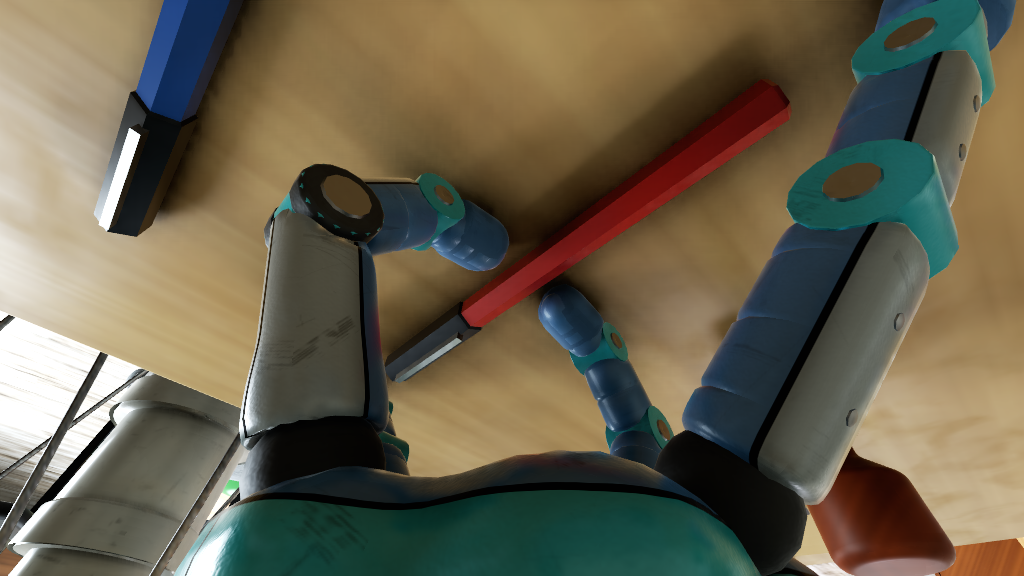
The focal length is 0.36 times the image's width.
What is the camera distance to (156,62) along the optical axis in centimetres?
7.8

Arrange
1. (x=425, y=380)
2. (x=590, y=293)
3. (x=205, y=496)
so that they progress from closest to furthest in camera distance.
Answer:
(x=590, y=293), (x=425, y=380), (x=205, y=496)

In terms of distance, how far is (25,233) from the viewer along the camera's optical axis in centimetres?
12.0

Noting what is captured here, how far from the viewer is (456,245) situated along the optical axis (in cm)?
9.6

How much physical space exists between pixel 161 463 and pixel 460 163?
1.487ft

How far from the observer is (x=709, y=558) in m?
0.030

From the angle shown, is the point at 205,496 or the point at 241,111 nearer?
the point at 241,111

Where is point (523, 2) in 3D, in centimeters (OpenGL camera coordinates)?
(0.2, 5.5, -7.5)

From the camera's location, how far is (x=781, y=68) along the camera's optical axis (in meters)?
0.080

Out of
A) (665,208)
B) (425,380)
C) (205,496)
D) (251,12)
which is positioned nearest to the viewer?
(251,12)

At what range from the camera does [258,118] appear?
0.304 feet

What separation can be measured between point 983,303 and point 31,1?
0.252 metres

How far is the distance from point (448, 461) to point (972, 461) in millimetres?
253

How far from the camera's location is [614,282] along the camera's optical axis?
0.398ft

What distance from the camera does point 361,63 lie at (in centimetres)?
8.4

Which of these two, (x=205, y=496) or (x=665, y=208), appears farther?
(x=205, y=496)

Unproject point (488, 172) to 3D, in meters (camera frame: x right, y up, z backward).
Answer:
(-0.006, 0.029, -0.099)

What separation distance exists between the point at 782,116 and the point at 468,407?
0.150 meters

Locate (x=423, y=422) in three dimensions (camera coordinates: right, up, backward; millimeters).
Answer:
(-42, -64, -186)

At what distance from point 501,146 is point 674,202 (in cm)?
4.7

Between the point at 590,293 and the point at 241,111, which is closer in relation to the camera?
the point at 241,111

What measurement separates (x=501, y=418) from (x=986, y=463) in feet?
0.753

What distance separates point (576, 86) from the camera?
85 mm
